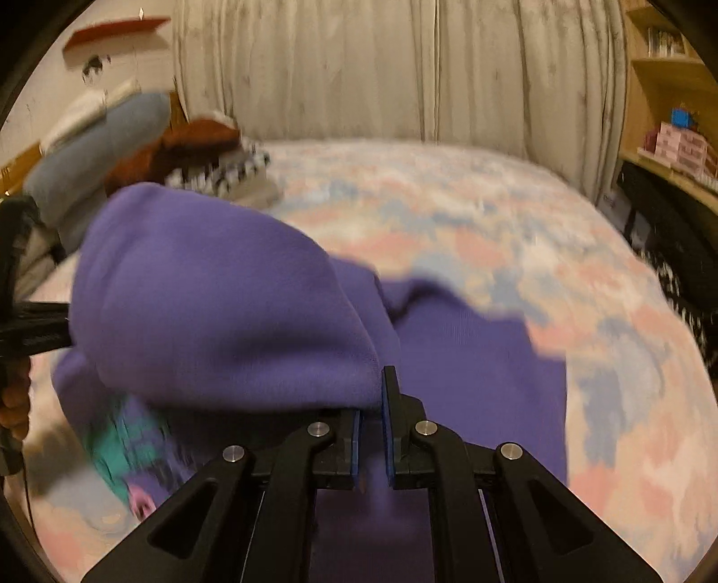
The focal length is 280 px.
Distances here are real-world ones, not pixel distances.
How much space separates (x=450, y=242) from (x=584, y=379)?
328mm

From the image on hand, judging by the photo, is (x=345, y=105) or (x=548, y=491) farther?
(x=345, y=105)

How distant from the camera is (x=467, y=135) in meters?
1.154

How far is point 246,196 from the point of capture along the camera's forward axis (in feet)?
1.611

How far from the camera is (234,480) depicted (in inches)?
2.28

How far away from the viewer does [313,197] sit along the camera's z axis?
0.638 metres

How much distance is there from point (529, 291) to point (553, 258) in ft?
0.472

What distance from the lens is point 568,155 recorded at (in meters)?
0.917

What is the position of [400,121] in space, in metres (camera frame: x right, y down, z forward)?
(0.200, -0.972, 1.196)

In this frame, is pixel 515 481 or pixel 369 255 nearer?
pixel 515 481

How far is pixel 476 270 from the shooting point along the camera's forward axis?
41.5cm

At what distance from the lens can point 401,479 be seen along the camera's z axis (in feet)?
0.220

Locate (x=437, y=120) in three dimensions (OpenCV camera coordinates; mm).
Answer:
(386, -965, 1146)

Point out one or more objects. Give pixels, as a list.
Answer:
- bluish pillow (99, 144)

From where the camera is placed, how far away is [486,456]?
0.068 m

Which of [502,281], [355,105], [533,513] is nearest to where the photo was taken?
[533,513]

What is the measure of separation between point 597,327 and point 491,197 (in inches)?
18.50

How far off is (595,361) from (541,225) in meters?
0.396
